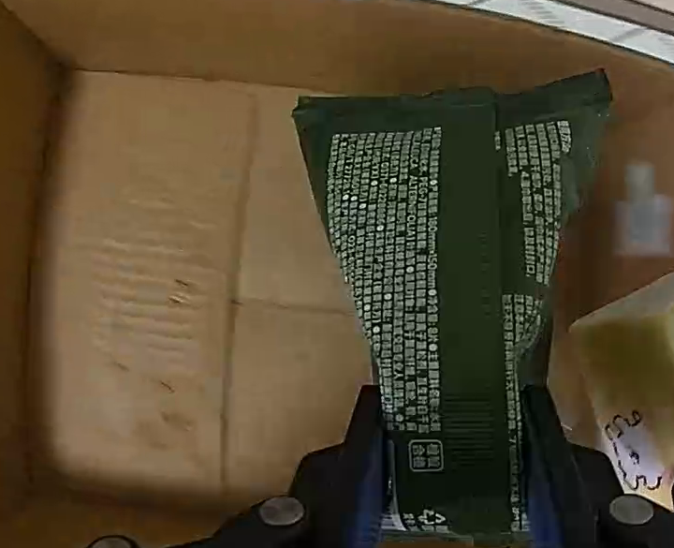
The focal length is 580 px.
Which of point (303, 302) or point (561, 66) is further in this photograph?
point (303, 302)

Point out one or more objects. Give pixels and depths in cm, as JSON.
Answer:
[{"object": "open cardboard box", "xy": [6, 214], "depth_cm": 25.8}, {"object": "dark green pack", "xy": [460, 270], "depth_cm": 11.6}]

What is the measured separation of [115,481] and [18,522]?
65 mm

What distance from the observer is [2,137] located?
241 millimetres

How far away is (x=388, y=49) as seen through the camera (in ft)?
0.799

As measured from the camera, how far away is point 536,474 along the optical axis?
95 mm

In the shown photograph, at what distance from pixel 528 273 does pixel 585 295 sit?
8.86 inches

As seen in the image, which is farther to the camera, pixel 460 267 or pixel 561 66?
pixel 561 66

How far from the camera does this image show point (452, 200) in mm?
123

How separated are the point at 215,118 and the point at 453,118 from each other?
7.78 inches

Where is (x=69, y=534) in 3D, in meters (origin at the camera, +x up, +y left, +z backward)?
(-0.129, 0.141, -0.248)

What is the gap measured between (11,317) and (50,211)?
0.061 metres

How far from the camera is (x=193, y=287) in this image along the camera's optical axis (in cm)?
29.9

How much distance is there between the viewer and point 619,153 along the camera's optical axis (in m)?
0.288

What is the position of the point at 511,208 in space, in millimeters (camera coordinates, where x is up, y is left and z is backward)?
(14, -38, -122)

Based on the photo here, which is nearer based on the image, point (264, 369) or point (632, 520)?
point (632, 520)

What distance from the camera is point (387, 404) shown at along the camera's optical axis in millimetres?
112

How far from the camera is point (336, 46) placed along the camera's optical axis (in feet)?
0.809
